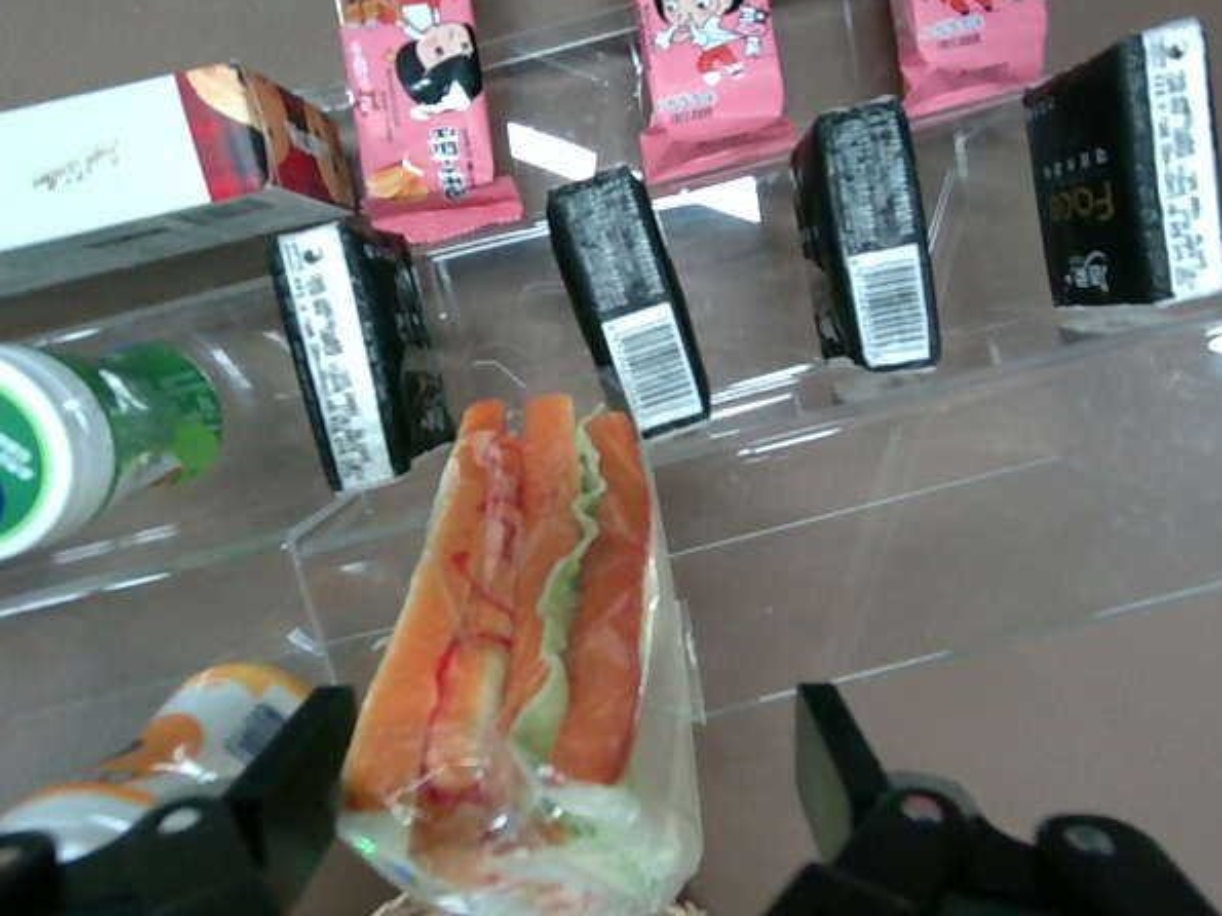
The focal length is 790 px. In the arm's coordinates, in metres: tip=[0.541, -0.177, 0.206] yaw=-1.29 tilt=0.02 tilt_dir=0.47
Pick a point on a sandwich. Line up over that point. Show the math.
Sandwich: pixel (524, 611)
Going straight down, the gripper lands at: (583, 696)
Gap right in the image ≈ -0.010 m
Gap up in the image ≈ 0.020 m
Image right, in the arm's axes = (cos(yaw), sin(yaw)) = (cos(-1.29), sin(-1.29)) = (0.277, -0.961)
Image up, in the arm's axes = (-sin(yaw), cos(yaw)) = (0.961, 0.277)
Move = gap right × image right + gap up × image up = -0.010 × (0.277, -0.961) + 0.020 × (0.961, 0.277) = (0.016, 0.015) m
Target = tip + move = (0.541, -0.177) + (0.016, 0.015) = (0.557, -0.162) m
Length of the move = √(0.016² + 0.015²) = 0.022 m
Lined up before moving (within 0.02 m)? 0.022 ≥ 0.02, so no
